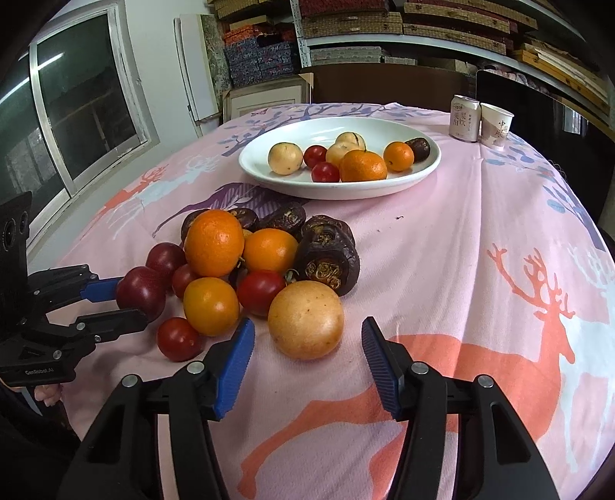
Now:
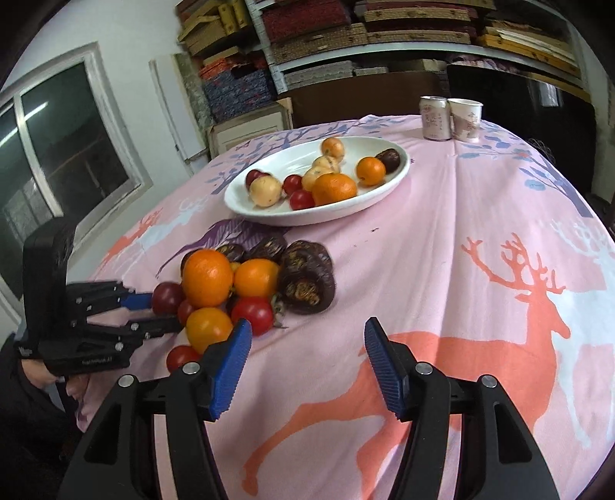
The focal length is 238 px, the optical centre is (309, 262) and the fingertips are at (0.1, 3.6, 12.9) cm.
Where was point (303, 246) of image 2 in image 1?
[327, 222]
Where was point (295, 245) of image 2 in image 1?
[317, 219]
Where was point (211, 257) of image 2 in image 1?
[223, 220]
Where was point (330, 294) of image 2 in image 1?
[354, 280]
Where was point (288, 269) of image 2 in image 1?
[312, 245]
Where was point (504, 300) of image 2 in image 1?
[524, 315]
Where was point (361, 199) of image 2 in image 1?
[390, 183]
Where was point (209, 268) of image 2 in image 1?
[220, 231]
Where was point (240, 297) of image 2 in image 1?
[248, 269]
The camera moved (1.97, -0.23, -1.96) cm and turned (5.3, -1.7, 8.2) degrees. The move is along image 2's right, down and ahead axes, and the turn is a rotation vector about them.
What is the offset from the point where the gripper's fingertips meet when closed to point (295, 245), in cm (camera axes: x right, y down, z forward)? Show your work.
Match in image 1: (317, 219)
Lens distortion: small
Corrected for the turn = (317, 219) rotated by (-5.3, 1.7, -8.2) degrees = (319, 240)
Disparity in x = 319 − 295 = 24 px
Pixels from centre = 319 − 309 = 10 px
Depth = (focal length × move right − pixels from centre × move ahead) ÷ disparity = (238 × 1.97 − 10 × (-1.96)) ÷ 24 = (468.86 − (-19.6)) ÷ 24 = 488.46 ÷ 24 = 20.4 cm
Right of the camera = (x − centre x) × depth ÷ focal length = (295 − 309) × 20.4 ÷ 238 = -1.2 cm
Down from the camera = (y − centre y) × depth ÷ focal length = (245 − 262) × 20.4 ÷ 238 = -1.5 cm
From the fingertips = (right, down, depth) − fingertips = (-1.2, -1.5, 20.4) − (0.1, 3.6, 12.9) = (-1.3, -5.1, 7.5) cm
Would the fingertips close on that exact spot? no
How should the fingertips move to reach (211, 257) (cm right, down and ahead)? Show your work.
Match in image 1: (223, 220)
Lens distortion: too large to triangulate
Estimated depth ≈ 16.3 cm
Right of the camera ≈ -7.2 cm
Down from the camera ≈ -0.3 cm
From the fingertips = (right, down, depth) − fingertips = (-7.2, -0.3, 16.3) − (0.1, 3.6, 12.9) = (-7.3, -3.9, 3.4) cm
Would the fingertips close on that exact spot? no
